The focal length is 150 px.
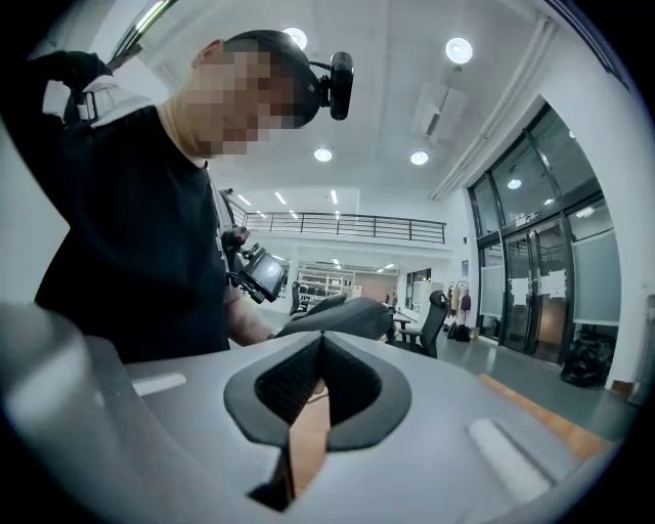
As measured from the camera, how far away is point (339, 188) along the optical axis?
460.5cm

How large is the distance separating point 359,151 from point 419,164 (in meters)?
1.603

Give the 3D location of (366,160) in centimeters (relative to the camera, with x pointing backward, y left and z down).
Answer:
(-368.5, -116.9, -259.6)

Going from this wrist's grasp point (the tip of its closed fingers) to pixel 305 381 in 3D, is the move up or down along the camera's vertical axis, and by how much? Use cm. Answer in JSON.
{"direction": "down", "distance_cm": 2.7}

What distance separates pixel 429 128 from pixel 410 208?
2.377 metres

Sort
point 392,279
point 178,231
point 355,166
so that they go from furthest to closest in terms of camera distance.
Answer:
point 392,279
point 355,166
point 178,231

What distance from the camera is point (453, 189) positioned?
350.5cm

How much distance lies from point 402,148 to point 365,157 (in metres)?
0.966

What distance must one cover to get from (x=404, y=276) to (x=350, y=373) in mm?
6237

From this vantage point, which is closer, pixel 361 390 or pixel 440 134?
pixel 361 390

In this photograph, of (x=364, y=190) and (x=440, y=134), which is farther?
(x=364, y=190)

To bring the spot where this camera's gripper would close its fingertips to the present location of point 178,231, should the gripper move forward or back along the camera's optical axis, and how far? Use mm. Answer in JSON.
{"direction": "forward", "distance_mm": 47}

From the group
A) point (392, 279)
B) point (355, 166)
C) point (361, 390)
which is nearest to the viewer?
point (361, 390)

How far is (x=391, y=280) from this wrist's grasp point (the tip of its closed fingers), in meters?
6.029

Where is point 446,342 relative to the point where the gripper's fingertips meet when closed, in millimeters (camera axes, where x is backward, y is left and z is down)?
(-2432, -2618, 1744)

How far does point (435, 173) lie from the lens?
3.521 metres

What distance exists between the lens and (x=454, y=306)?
118.81 inches

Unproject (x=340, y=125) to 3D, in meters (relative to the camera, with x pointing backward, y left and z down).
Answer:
(-2.883, -0.389, -2.978)

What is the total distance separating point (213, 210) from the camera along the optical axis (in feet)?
0.746

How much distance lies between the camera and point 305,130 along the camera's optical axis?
3.037 m

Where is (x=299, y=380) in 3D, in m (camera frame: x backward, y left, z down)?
(-0.079, 0.014, 0.074)

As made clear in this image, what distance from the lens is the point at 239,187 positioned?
481.6cm

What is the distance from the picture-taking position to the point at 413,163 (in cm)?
337.3

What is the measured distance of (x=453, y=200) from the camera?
139.70 inches

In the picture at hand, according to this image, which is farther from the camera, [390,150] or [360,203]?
[360,203]

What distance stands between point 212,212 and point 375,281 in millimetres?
5803

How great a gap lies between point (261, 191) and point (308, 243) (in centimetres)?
241.6
